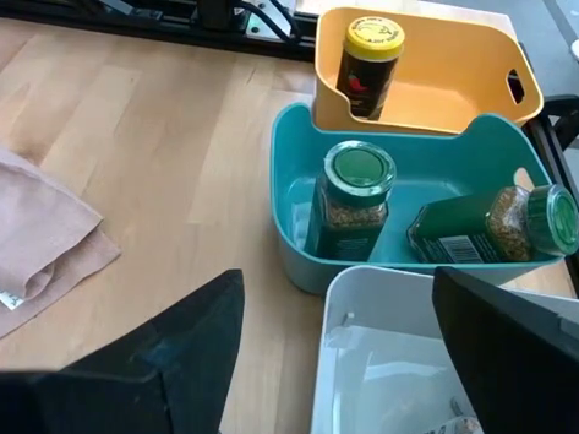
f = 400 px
Query: After a top-bottom mirror of this image, would the part of the white bin at (x=387, y=384) sit in the left or right half?
[A] left
[B] right
Result: B
Query: Left or right: which direction should I push the white bin at (x=387, y=384) to close its gap with the photo's centre line?
[A] right
[B] left
Result: B
Query: Which way, right or left, is the correct direction to pan the camera to centre the teal bin at (x=465, y=164)?
[A] left
[B] right
Result: B
Query: Which way should the teal bin at (x=465, y=164) slide to get farther from the centre of the photo, right or left?
[A] left
[B] right
Result: B
